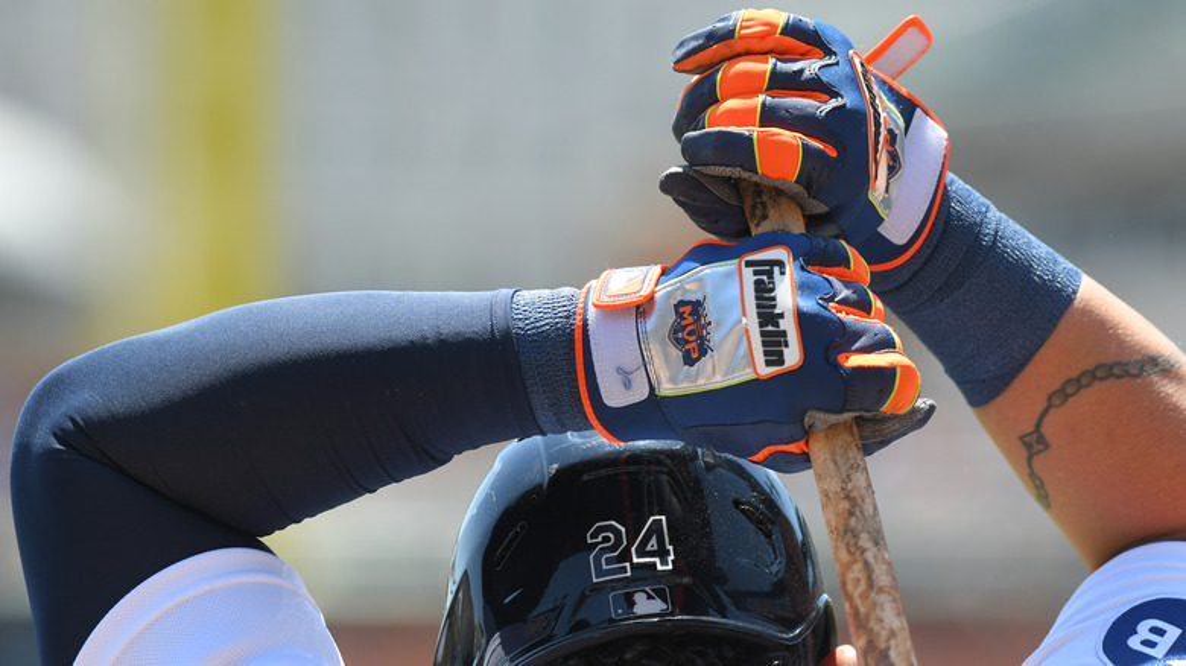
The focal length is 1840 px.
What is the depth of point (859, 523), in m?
0.850
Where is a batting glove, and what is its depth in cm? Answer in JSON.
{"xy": [744, 350], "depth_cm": 85.4}
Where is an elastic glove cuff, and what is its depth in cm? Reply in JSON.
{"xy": [618, 358], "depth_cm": 87.6}
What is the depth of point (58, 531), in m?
0.886
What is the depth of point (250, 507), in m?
0.900
